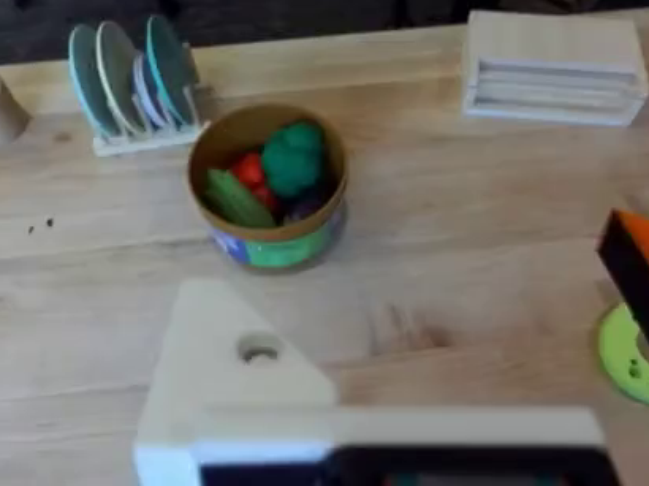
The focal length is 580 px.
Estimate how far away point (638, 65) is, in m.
0.61
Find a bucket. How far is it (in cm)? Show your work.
Location: (285, 247)
Edges: (268, 105), (268, 269)
Size in the image = 269 - 105 = 164 px
Real size ~ 15.2 cm
Depth = focal length * real size / size in the image = 580 * 15.2 / 164 = 53.8 cm
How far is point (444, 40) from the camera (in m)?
0.72
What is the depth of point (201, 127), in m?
0.63
